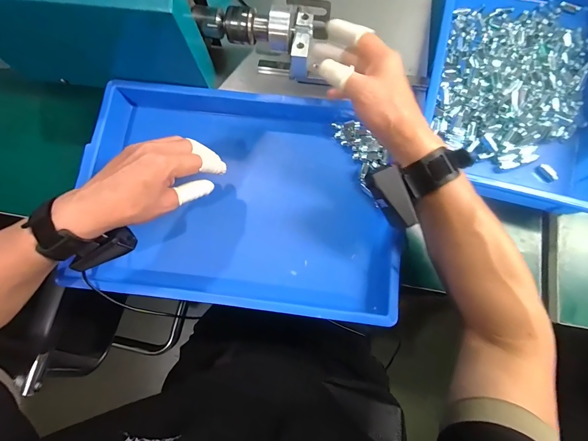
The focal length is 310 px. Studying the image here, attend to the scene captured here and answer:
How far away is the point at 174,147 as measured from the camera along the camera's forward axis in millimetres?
336

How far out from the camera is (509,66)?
414mm

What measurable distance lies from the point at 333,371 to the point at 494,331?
245mm

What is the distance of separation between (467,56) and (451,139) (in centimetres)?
11.7

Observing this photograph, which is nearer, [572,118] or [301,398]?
[301,398]

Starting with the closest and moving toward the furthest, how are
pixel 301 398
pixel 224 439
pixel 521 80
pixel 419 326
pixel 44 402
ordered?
1. pixel 224 439
2. pixel 301 398
3. pixel 521 80
4. pixel 44 402
5. pixel 419 326

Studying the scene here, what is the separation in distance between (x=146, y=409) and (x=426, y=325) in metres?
0.933

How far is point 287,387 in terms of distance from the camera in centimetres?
38.3

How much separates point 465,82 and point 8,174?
0.769 m

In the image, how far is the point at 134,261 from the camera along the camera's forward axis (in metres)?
0.430

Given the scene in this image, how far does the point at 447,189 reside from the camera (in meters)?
0.316

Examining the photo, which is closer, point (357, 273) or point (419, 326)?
point (357, 273)

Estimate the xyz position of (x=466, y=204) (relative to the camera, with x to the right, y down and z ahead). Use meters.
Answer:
(0.171, -0.016, 0.307)

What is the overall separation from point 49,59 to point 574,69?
0.768 m

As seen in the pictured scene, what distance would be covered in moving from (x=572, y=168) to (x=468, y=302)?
286 millimetres

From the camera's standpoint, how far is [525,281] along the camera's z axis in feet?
0.945

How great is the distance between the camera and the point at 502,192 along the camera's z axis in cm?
42.2

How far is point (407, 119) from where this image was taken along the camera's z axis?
12.23 inches

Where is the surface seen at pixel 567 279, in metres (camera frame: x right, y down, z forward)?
(0.363, 0.078, 0.409)

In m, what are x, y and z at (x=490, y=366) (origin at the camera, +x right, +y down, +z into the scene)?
(0.181, 0.135, 0.284)

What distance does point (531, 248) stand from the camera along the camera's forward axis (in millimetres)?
417

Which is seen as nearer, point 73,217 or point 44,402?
point 73,217

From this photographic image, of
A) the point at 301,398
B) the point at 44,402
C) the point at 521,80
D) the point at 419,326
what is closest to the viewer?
the point at 301,398
